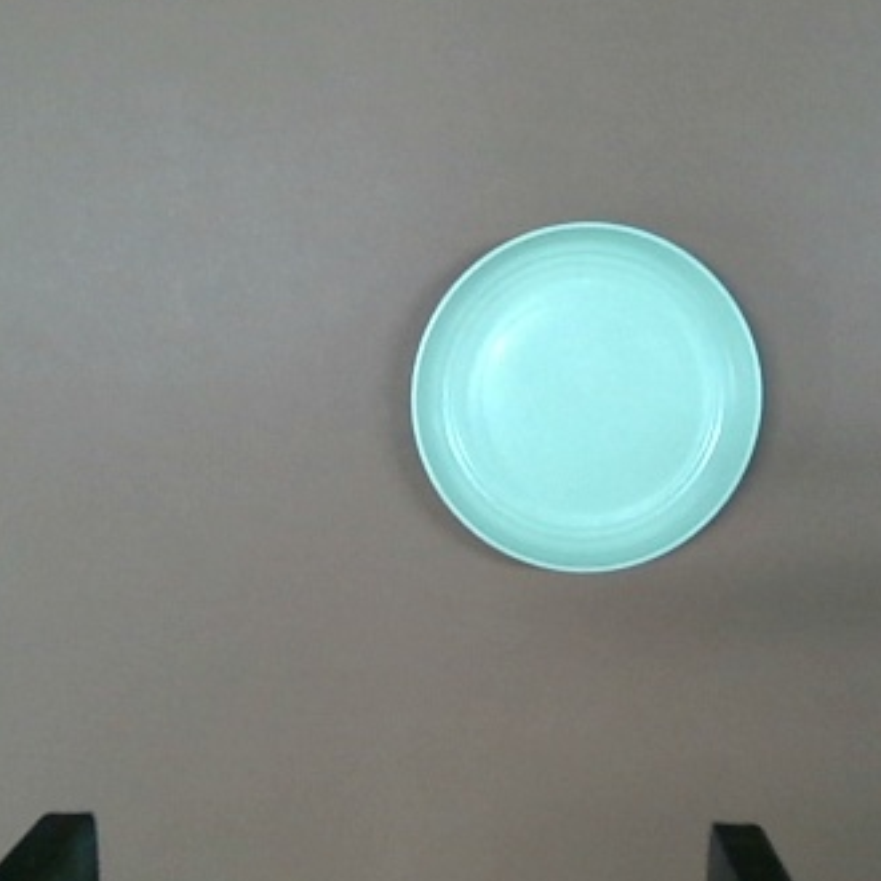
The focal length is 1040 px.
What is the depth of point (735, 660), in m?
0.635
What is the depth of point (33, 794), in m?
0.663
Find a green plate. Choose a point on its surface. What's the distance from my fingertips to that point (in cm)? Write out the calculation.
Where the fingertips would meet: at (405, 874), depth ≈ 16.4 cm
Green plate: at (585, 399), depth ≈ 60.9 cm
Forward = object depth - fingertip depth = 60.9 - 16.4 = 44.5 cm
Right of the fingertips ≈ 7.8 cm
Down from the fingertips ≈ -11.2 cm
Straight-line distance = sqrt(forward^2 + right^2 + down^2) = sqrt(44.5^2 + 7.8^2 + (-11.2)^2) = 46.5 cm
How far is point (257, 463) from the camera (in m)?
0.627
